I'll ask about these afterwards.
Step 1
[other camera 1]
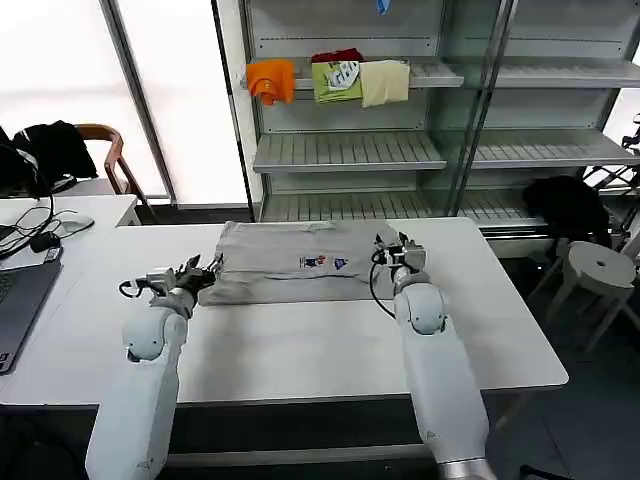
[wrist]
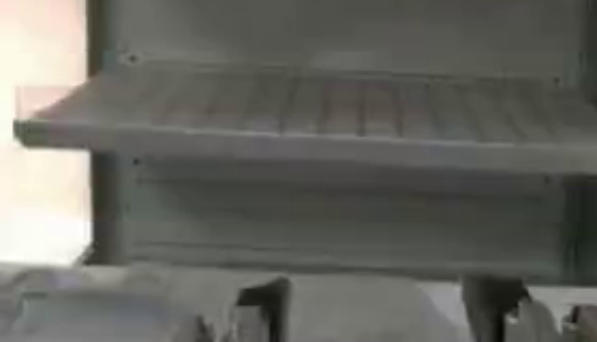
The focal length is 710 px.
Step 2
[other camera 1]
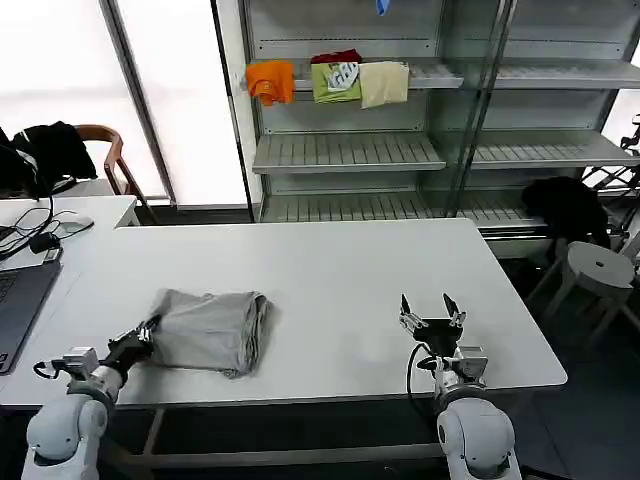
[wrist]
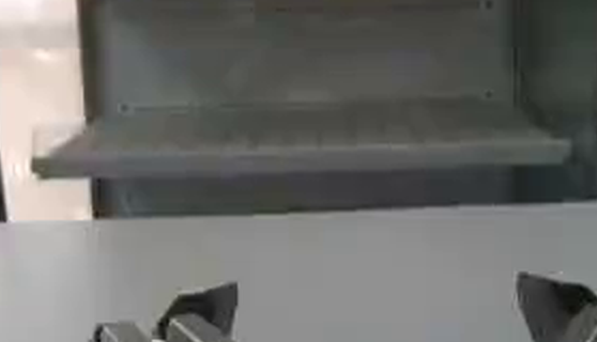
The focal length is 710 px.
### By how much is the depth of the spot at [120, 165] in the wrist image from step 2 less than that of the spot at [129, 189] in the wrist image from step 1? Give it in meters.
0.19 meters.

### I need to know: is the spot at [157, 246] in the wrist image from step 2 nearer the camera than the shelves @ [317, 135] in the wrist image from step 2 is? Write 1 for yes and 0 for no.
1

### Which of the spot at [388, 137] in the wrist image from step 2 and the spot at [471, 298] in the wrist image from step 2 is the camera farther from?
The spot at [388, 137] in the wrist image from step 2.

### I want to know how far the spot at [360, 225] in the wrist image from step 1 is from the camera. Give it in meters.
1.37 meters.

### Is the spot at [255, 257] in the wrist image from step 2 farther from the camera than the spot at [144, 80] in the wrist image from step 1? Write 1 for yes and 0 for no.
0

